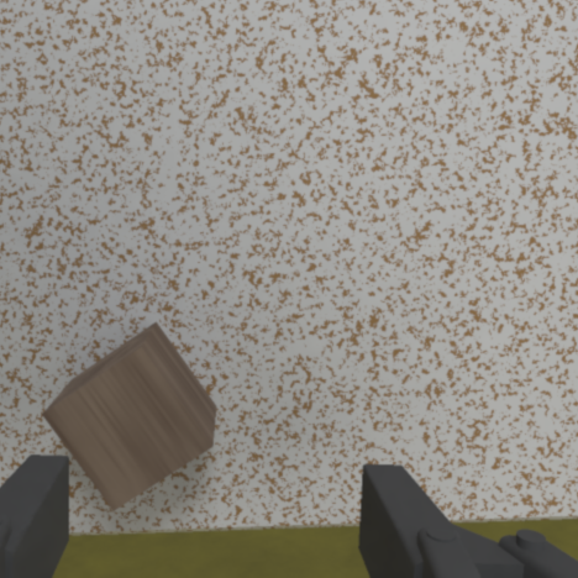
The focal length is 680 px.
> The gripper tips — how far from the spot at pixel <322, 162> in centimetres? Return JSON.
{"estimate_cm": 9.3}
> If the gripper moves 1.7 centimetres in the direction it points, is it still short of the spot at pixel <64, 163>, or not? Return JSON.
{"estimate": true}
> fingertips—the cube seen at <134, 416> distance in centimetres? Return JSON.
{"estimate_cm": 2.9}
